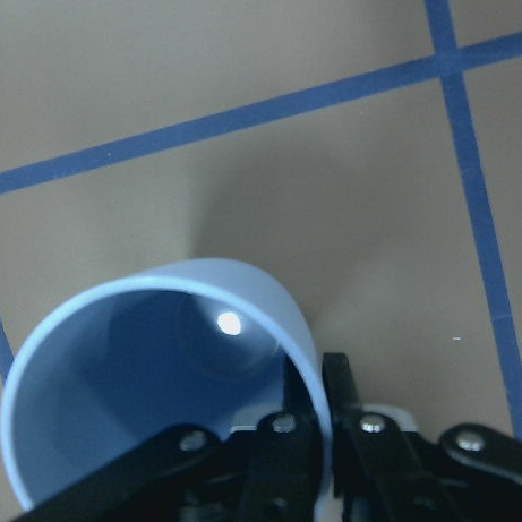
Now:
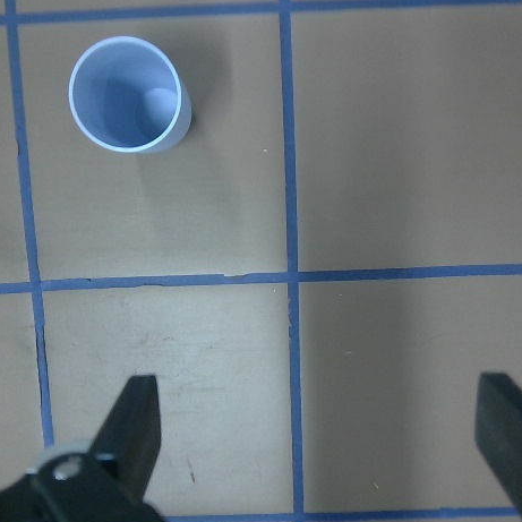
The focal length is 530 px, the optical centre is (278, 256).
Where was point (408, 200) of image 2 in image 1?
out of view
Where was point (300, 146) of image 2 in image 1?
out of view
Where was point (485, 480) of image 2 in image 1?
out of view
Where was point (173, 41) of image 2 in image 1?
[246, 177]
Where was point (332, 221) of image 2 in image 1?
out of view
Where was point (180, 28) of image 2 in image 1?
[255, 152]
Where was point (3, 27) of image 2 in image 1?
out of view
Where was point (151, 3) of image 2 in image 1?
[190, 118]
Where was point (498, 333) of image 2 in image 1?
out of view
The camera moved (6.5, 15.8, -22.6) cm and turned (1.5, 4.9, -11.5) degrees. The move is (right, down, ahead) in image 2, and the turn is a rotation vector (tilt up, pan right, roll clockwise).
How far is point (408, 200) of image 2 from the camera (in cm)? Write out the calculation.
Same point in image 1: out of view, so can't triangulate
Depth by eye ≈ 48.4 cm
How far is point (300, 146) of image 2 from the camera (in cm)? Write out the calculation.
Same point in image 1: out of view, so can't triangulate
Depth by eye ≈ 48.0 cm
